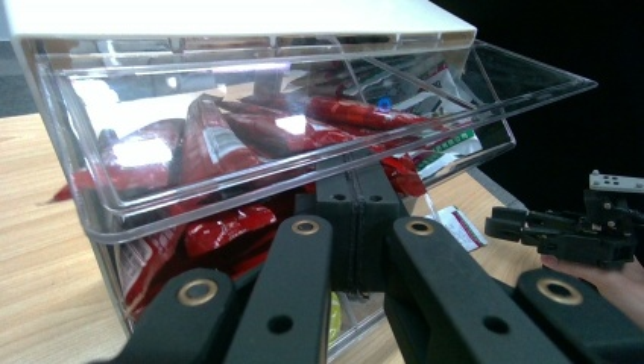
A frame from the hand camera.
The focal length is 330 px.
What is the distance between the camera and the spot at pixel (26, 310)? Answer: approx. 26.3 centimeters
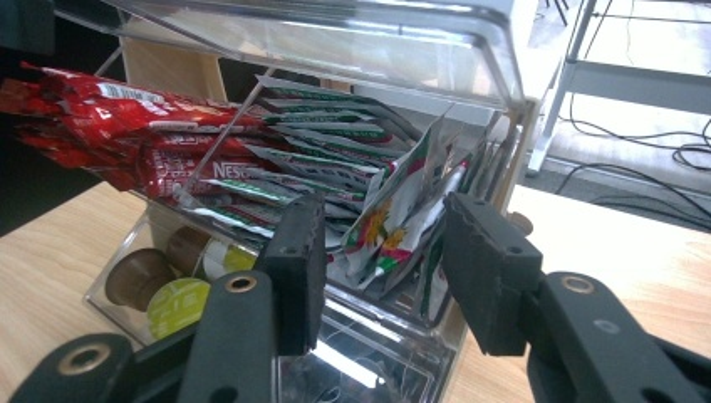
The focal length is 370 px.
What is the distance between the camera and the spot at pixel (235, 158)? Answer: approx. 19.0 centimeters
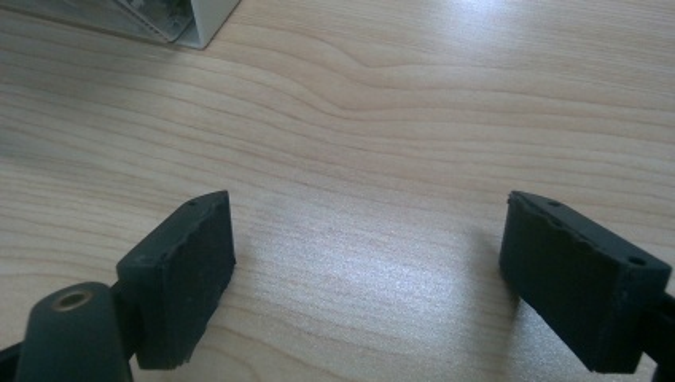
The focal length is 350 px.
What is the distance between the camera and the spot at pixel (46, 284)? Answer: approx. 10.2 centimeters
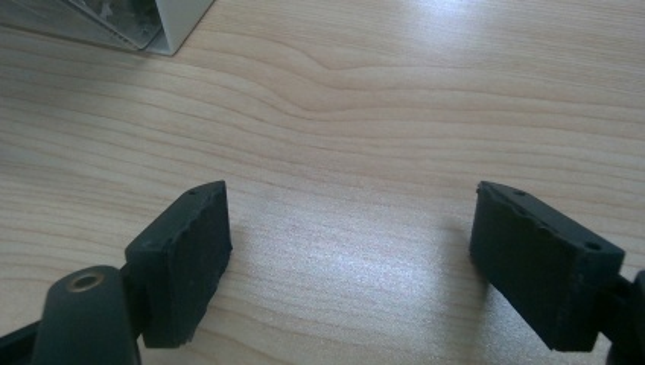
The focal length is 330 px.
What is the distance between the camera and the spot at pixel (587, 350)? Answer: approx. 6.4 centimeters
